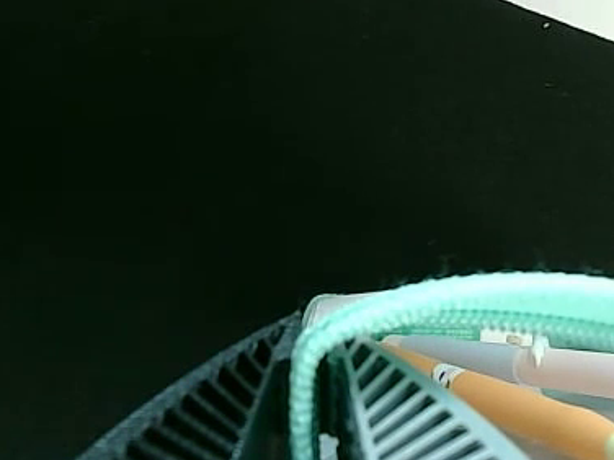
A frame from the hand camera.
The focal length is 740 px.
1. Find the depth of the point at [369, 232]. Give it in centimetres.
27 cm
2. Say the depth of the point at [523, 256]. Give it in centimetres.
28 cm
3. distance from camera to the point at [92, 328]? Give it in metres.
0.25 m
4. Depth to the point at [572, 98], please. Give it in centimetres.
30 cm
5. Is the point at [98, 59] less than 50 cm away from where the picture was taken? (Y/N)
Y
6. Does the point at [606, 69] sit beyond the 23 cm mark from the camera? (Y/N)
Y
